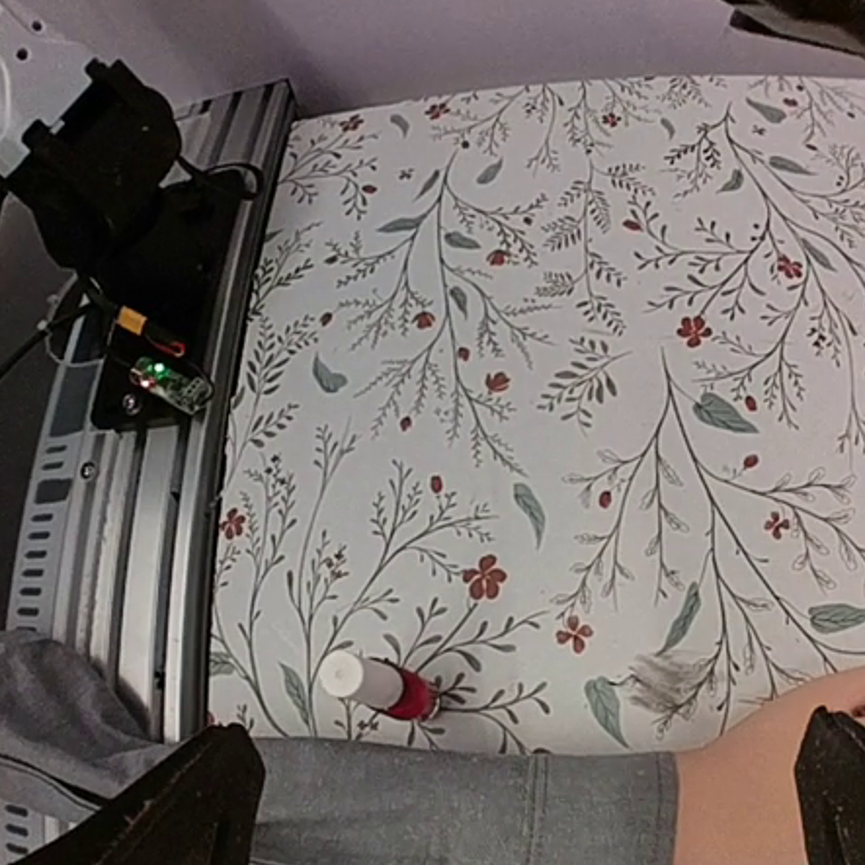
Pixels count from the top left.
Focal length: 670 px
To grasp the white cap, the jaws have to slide left.
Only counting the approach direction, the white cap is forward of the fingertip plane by 7 centimeters.
